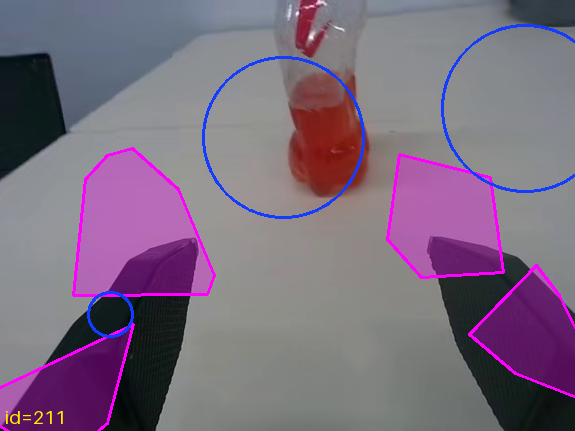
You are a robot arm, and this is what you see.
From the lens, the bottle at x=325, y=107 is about 0.215 meters away.
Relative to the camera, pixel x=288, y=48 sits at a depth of 0.203 meters.
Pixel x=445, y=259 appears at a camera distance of 0.094 meters.
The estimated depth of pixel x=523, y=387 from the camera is 0.064 meters.
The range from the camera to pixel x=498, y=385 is 0.070 meters.
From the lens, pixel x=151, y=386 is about 0.067 meters away.
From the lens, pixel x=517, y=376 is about 0.065 meters away.
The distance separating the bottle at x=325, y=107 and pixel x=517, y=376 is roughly 0.180 meters.
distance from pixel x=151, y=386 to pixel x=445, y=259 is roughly 0.076 meters
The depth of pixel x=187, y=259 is 0.096 meters.
